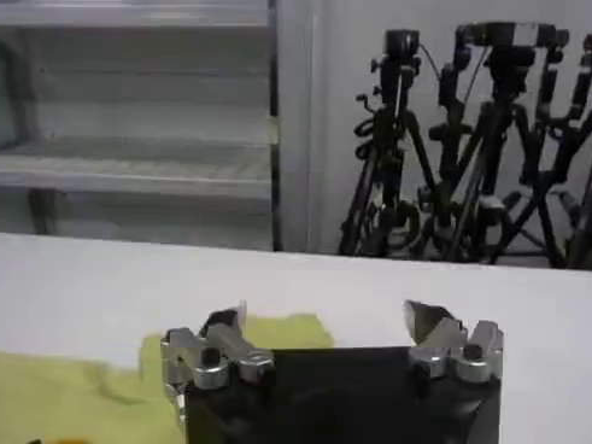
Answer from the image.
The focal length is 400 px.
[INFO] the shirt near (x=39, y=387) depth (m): 0.29
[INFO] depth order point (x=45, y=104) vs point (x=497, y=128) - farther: point (x=45, y=104)
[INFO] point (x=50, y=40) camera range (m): 1.27
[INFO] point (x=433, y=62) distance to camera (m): 1.26
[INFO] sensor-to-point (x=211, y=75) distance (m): 1.23
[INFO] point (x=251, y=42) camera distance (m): 1.18
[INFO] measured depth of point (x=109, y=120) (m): 1.33
